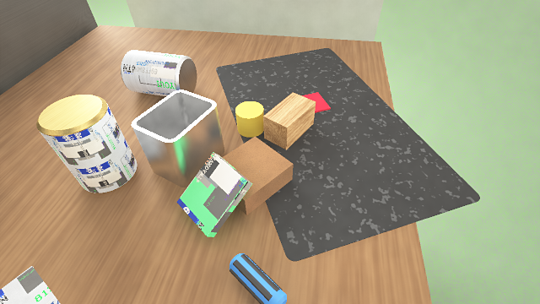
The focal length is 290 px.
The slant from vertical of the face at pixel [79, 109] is 90°.
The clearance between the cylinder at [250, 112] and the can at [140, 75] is 115 mm.
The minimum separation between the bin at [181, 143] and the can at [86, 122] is 20 mm.
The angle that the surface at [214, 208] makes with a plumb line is 56°.
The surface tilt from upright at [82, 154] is 0°.
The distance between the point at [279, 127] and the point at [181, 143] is 140 mm.
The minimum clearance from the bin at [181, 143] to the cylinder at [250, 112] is 36 mm.
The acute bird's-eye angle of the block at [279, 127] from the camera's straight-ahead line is 39°.
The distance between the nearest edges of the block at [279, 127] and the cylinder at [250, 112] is 10 mm.
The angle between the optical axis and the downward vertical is 44°.
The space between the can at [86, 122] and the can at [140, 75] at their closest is 127 mm.
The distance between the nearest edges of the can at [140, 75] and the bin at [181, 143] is 79 mm.
